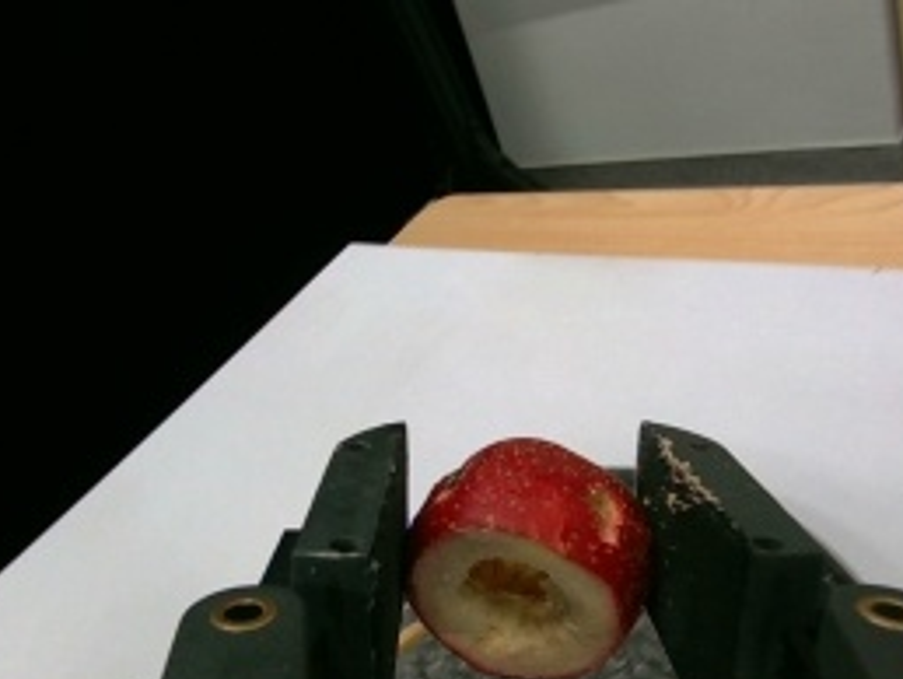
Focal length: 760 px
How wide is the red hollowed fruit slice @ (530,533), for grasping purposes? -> Maybe 2.8 cm.
